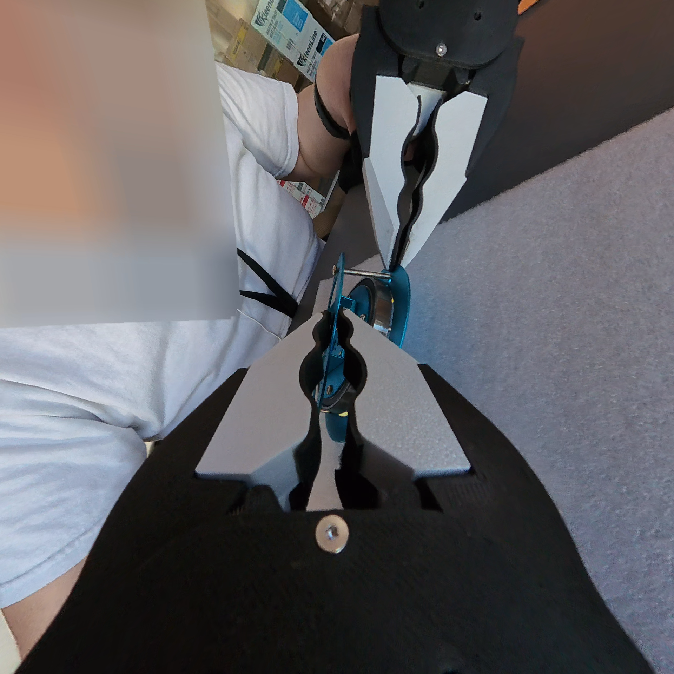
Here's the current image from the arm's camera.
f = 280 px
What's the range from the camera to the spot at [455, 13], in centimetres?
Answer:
Maybe 14.4 centimetres.
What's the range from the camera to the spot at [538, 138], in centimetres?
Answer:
Maybe 16.6 centimetres.
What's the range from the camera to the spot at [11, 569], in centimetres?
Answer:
Maybe 19.4 centimetres.
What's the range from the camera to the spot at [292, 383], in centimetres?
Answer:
Maybe 8.9 centimetres.
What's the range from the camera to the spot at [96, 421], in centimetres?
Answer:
Maybe 24.4 centimetres.
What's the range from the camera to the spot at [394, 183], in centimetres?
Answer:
Maybe 16.3 centimetres.
